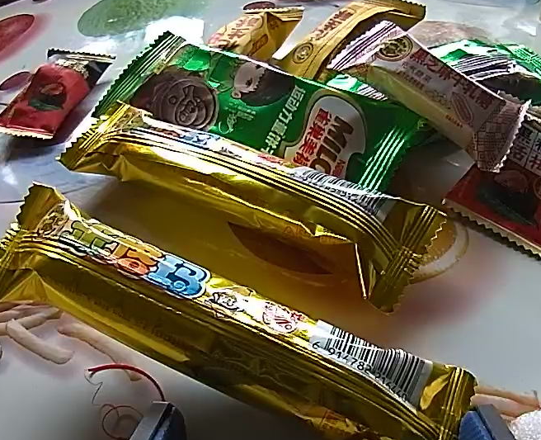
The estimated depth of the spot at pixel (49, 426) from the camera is 5in.
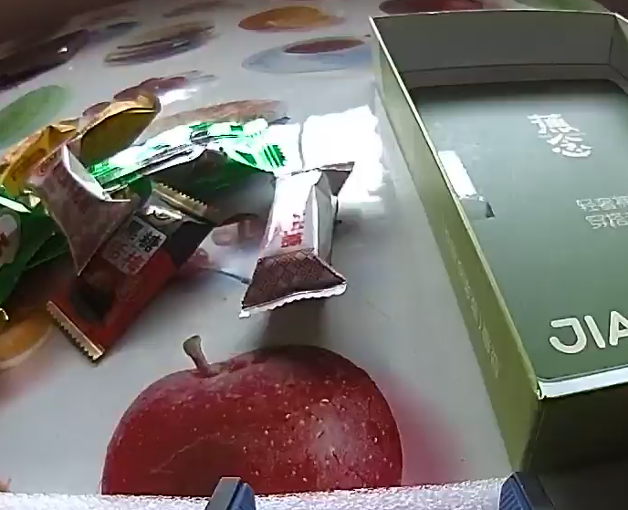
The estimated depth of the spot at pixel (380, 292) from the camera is 7in.
